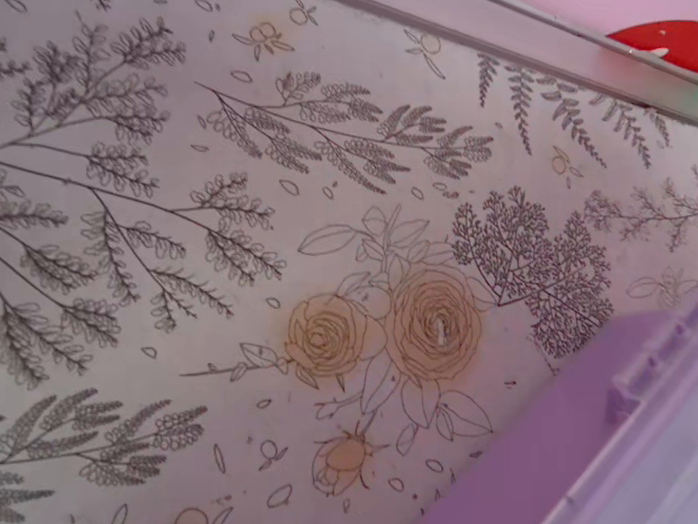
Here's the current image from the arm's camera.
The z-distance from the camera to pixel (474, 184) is 22.4 centimetres.
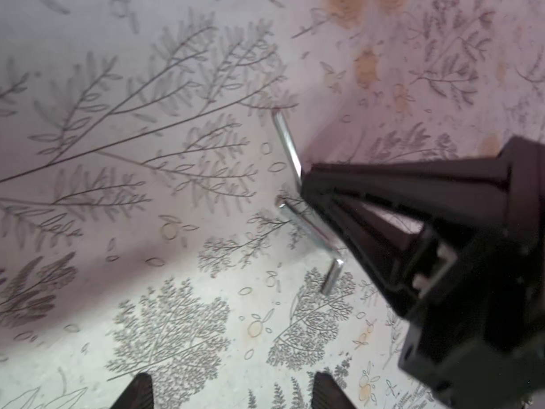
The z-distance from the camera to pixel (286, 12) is 15.4 centimetres.
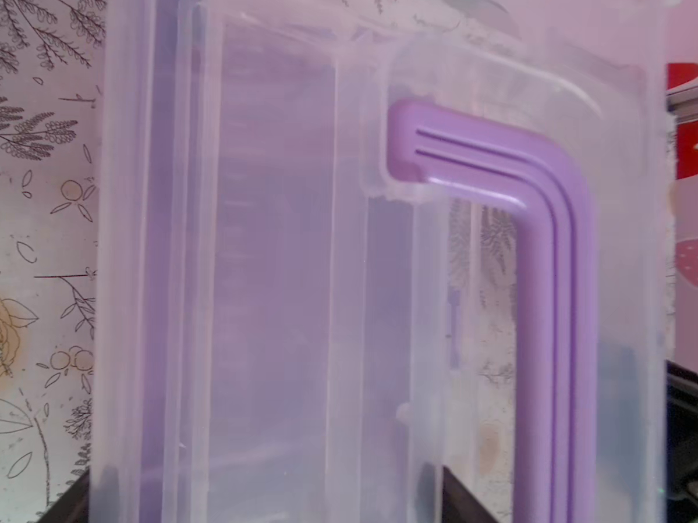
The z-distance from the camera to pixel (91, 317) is 17.1 centimetres.
